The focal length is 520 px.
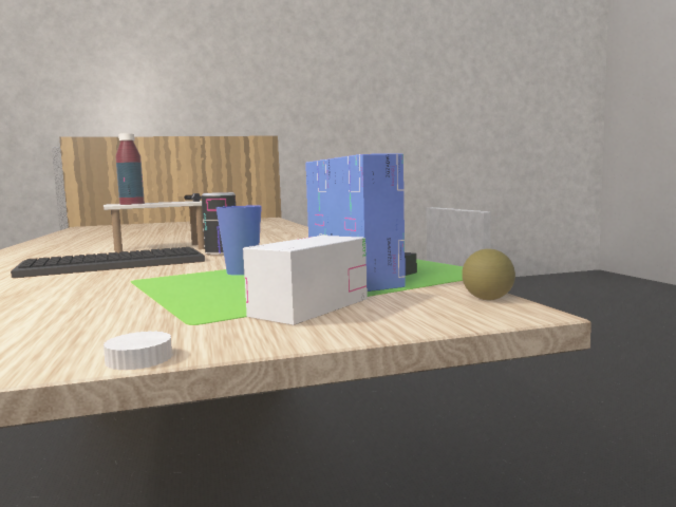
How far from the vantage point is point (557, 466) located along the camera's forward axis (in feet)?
5.038

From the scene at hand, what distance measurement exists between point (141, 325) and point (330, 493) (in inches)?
43.57

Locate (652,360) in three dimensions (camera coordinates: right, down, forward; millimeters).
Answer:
(1434, 489, 2382)

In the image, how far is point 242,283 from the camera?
2.342 feet

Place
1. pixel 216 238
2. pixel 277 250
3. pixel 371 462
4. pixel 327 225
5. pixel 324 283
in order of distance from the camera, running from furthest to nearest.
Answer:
pixel 371 462 > pixel 216 238 > pixel 327 225 > pixel 324 283 > pixel 277 250

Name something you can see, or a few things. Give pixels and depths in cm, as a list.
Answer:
- cap (137, 350): 38.8 cm
- keyboard (105, 262): 87.7 cm
- bottle (129, 171): 107.7 cm
- cup (238, 233): 76.8 cm

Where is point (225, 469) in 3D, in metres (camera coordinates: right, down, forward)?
(-0.339, 0.652, 1.574)

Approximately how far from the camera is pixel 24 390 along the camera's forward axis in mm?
362

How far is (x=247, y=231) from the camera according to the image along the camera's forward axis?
0.772 metres

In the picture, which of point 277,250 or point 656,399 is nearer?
point 277,250

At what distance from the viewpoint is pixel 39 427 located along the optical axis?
1.896 m

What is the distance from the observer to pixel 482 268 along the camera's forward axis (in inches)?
21.71

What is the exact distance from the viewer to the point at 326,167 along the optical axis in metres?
0.715

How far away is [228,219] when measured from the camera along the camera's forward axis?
0.764 m

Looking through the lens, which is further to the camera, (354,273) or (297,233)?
(297,233)

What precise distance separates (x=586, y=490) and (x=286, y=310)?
51.48 inches

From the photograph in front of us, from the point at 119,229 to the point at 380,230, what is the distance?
66.1cm

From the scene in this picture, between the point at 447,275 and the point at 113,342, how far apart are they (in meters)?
0.463
